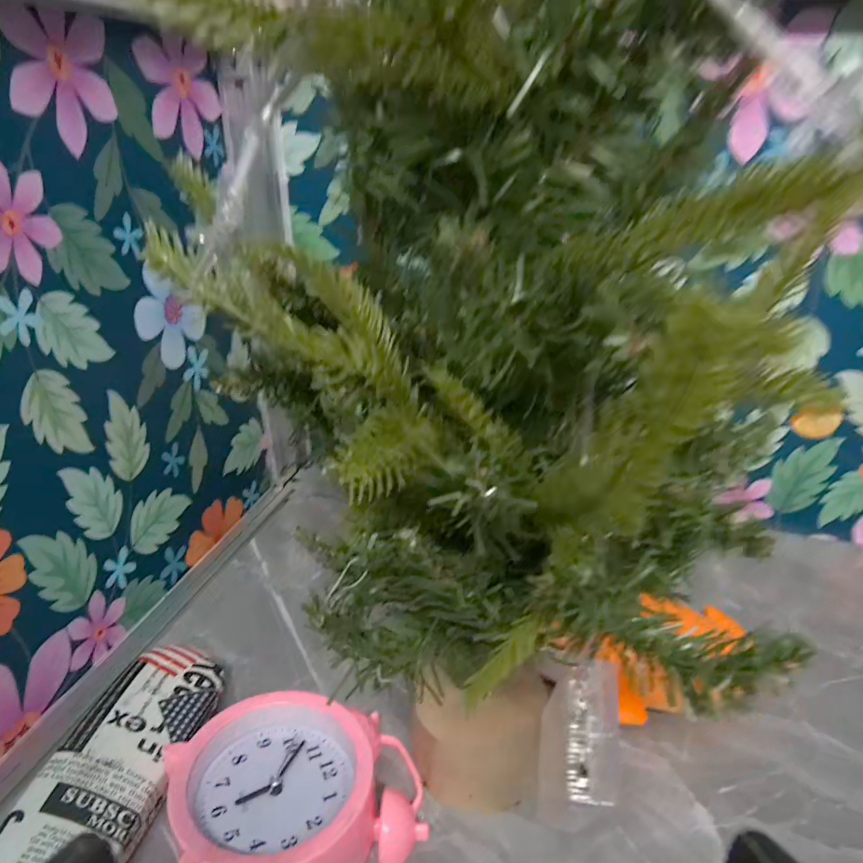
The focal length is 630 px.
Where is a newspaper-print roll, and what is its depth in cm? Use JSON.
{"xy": [110, 768], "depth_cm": 32.5}
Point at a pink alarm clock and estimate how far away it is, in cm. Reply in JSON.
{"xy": [276, 797], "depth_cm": 32.0}
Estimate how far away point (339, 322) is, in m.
0.19
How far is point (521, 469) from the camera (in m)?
0.17
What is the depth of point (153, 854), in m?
0.32
